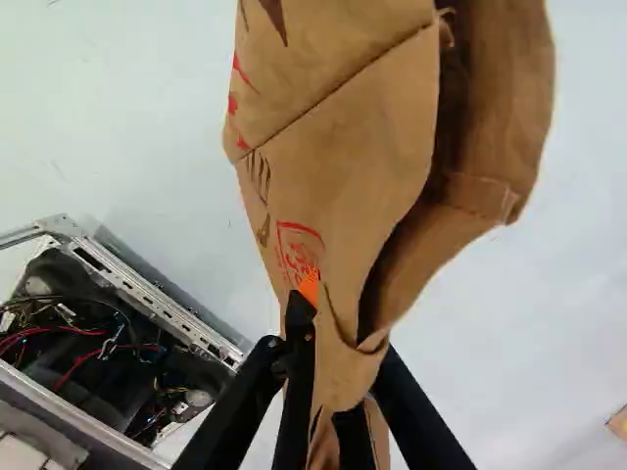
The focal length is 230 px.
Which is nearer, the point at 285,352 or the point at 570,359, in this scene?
the point at 285,352

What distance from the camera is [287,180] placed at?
0.388 ft

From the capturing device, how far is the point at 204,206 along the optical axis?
1.654 feet

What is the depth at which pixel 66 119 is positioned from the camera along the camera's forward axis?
43.8cm

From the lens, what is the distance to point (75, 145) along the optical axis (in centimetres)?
45.7

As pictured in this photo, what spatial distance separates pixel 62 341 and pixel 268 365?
0.565 meters

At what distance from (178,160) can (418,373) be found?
0.831 m

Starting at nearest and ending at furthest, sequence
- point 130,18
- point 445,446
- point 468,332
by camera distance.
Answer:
point 445,446, point 130,18, point 468,332

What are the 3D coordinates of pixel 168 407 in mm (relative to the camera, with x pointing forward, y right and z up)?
(513, -342, -364)

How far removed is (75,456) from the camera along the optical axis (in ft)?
0.917

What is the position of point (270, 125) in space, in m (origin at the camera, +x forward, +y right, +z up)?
(0.114, -0.025, 0.058)

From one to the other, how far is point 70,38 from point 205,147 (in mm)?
294

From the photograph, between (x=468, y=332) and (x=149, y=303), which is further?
(x=468, y=332)

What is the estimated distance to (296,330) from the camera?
0.427 feet

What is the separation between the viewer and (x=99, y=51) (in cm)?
39.5

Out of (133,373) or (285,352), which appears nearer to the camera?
(285,352)

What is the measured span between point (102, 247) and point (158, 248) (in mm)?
99

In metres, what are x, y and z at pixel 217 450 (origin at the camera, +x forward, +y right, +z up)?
(0.080, -0.036, -0.072)

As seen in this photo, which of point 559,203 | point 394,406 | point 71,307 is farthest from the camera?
point 559,203

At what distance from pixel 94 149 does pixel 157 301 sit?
1.101ft

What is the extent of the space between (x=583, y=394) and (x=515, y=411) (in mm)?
234

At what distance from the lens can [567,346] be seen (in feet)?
2.161

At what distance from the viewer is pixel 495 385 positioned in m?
0.717
